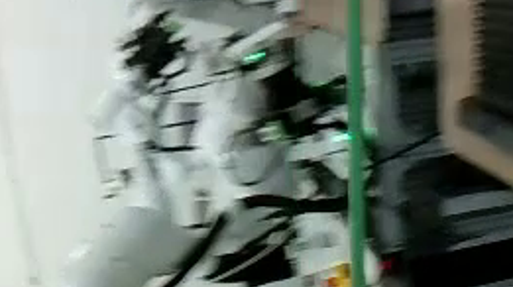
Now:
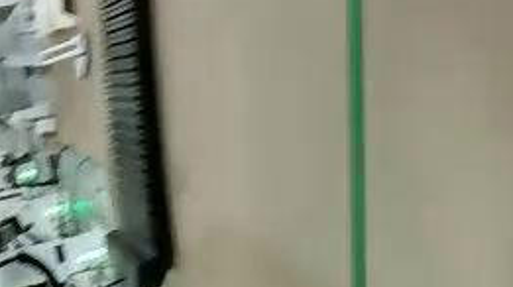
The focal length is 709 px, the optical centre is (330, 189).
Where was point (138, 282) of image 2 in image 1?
out of view
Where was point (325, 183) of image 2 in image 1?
out of view
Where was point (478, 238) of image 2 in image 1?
out of view
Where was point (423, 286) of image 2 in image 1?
out of view
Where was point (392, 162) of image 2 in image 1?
out of view
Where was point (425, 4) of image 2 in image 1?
out of view
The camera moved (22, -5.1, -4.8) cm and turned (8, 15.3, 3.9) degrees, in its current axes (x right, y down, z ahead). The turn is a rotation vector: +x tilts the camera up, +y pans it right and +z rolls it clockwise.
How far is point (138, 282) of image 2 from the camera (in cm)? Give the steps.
Match in image 1: out of view, so can't triangulate
Estimated depth ≈ 75.9 cm
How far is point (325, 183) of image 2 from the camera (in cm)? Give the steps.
Match in image 1: out of view, so can't triangulate
Estimated depth ≈ 44.4 cm
